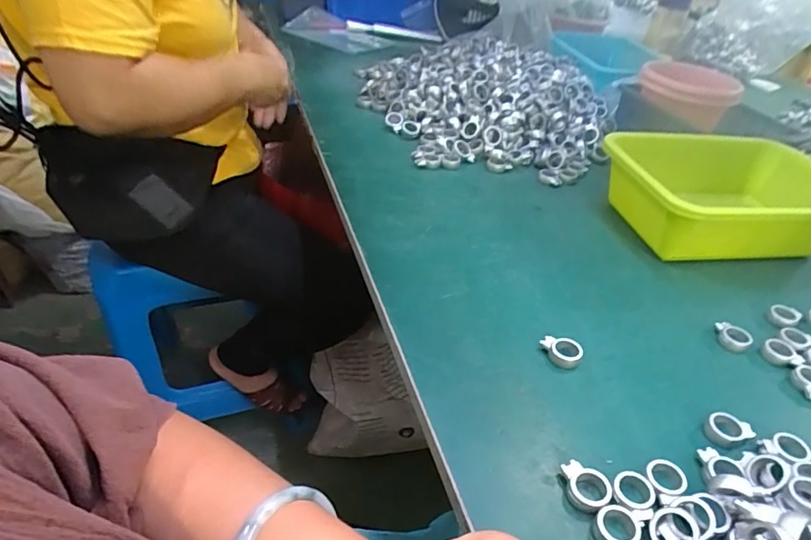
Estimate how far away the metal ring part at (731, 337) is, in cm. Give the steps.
Edge pixels: (714, 325), (754, 341)
Actual size ≈ 3.8 cm
Size in the image = √((754 − 714)² + (341 − 325)²) = 43 px
Focal length ≈ 480 px
Distance from the camera = focal length × actual size ÷ size in the image = 480 × 3.8 ÷ 43 = 42.4 cm
